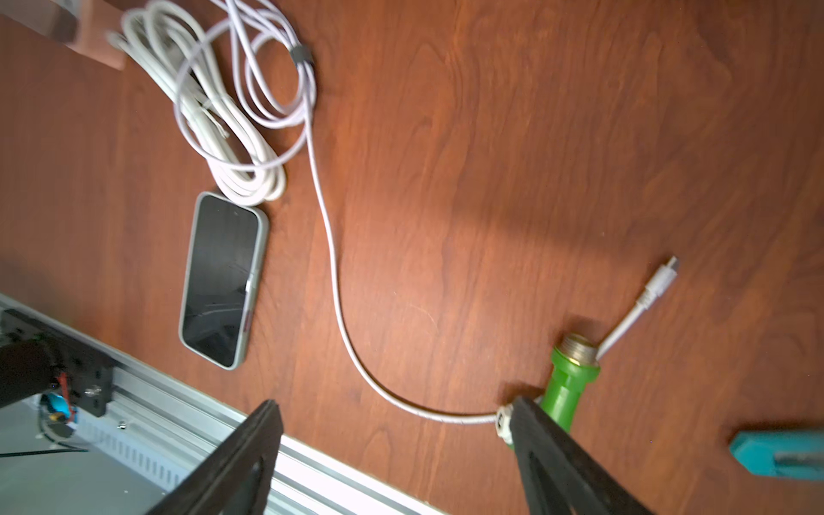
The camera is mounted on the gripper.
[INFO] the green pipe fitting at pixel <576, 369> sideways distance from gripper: 11.1 cm right
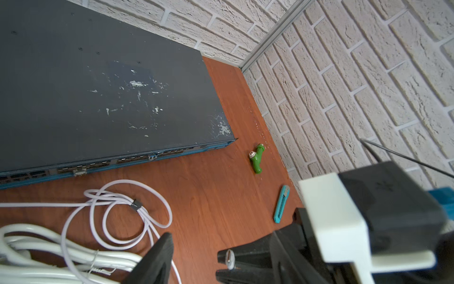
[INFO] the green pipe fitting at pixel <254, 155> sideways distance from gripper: 9.6 cm right
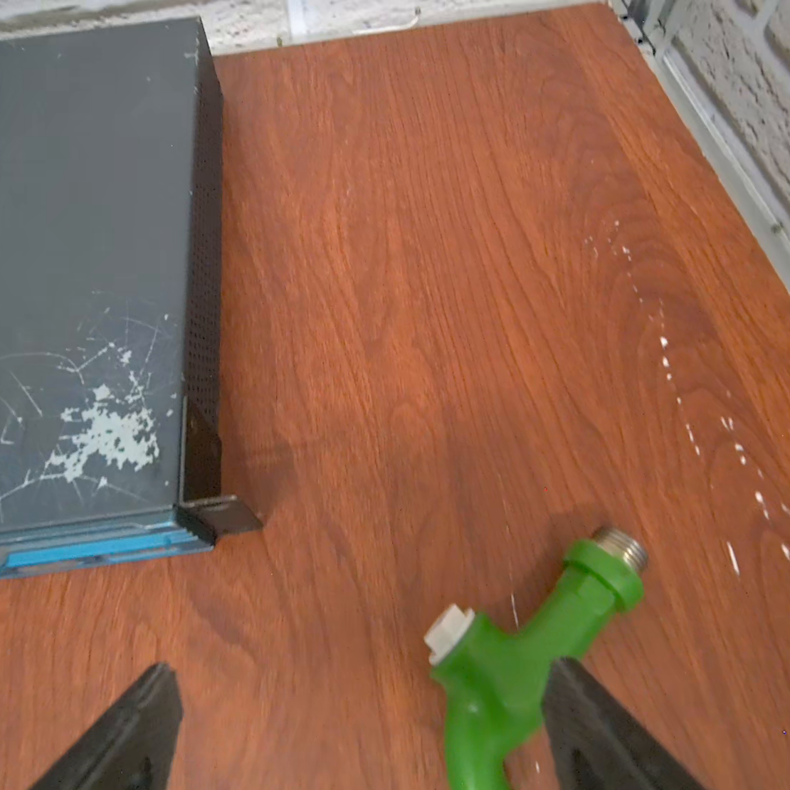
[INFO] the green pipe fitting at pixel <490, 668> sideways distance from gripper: 4.0 cm right
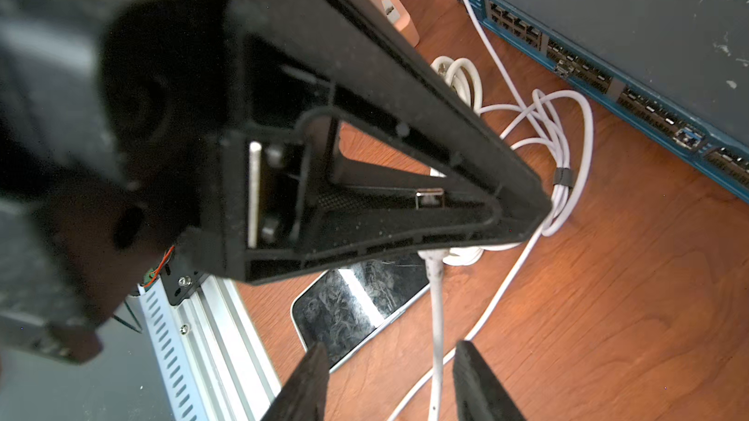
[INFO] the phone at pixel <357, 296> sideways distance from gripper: 3.9 cm left
